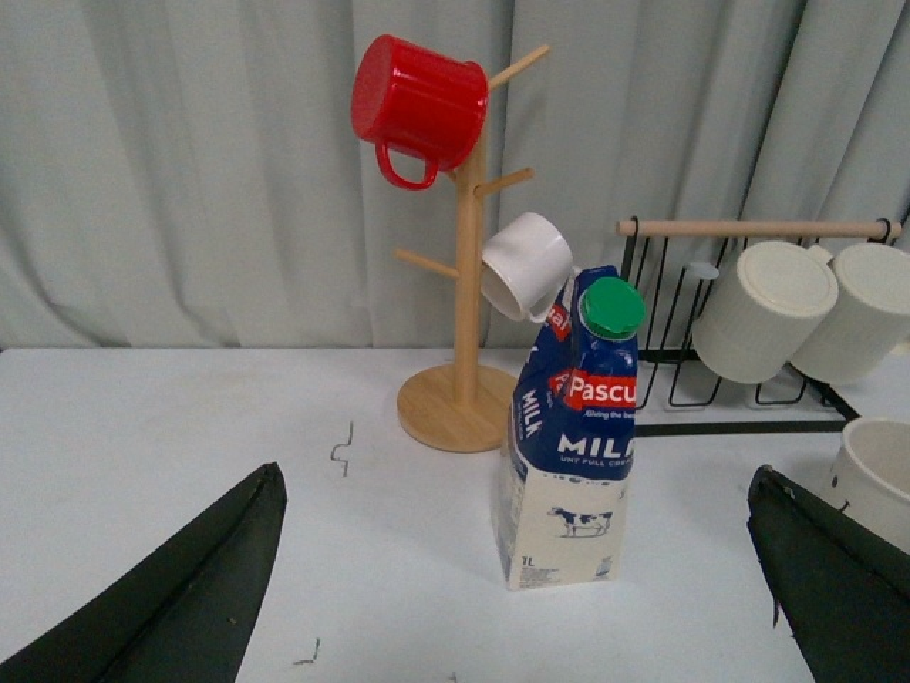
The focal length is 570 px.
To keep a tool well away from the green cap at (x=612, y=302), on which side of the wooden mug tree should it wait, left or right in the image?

left

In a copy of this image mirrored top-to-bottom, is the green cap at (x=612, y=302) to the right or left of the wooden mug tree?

right

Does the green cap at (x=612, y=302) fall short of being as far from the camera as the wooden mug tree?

yes

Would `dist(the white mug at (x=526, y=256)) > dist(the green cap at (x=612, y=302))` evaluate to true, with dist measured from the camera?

yes

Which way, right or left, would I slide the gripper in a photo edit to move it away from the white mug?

left

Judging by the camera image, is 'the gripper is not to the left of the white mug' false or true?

false

